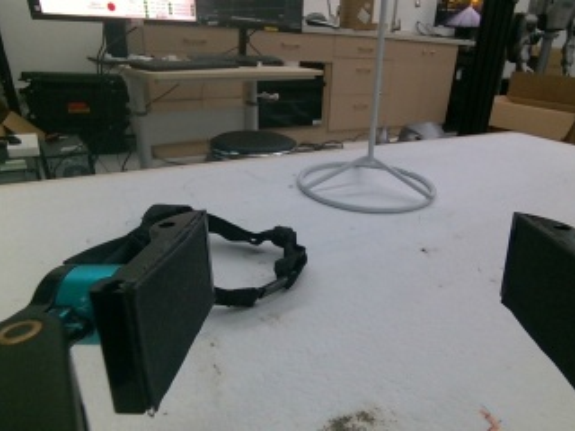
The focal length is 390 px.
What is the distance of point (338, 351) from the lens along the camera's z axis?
0.182 metres

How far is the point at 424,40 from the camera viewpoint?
114.84 inches

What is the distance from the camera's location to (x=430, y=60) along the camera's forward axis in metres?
3.010

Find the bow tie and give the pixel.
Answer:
(248, 261)

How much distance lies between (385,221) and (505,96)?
88.94 inches

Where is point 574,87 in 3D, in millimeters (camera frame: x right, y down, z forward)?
(1401, -629, 1781)

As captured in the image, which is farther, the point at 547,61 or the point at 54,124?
the point at 547,61

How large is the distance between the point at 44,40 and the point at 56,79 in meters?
0.436

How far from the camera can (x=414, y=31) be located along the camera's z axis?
321.0 cm

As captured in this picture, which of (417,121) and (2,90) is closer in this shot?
(2,90)

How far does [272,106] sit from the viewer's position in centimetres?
272.6

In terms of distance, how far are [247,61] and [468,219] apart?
1.589 metres

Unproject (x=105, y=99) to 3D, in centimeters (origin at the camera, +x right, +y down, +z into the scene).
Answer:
(-108.4, -69.4, 242.2)

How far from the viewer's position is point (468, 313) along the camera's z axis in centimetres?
20.8

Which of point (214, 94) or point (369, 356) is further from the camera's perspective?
point (214, 94)

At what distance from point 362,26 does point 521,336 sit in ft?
9.694

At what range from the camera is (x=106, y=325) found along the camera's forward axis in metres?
0.067

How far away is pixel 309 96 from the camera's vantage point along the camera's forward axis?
9.128 ft
